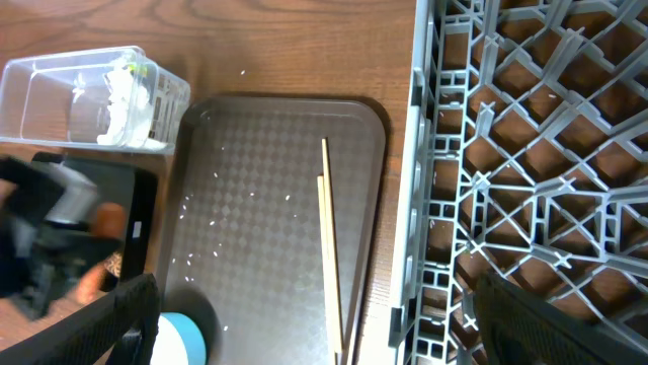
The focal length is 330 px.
What's the camera depth reading for pixel (293, 164)?
~16.1 inches

Which is at a greater distance from the camera, pixel (467, 78) or pixel (284, 165)?
pixel (284, 165)

Estimate the distance between the camera and pixel (149, 268).
~19.2 inches

quick q: pixel (583, 93) under 6 inches from the cam?
no

I'm trying to tell which is farther from the camera, pixel (461, 127) or pixel (305, 122).
pixel (305, 122)

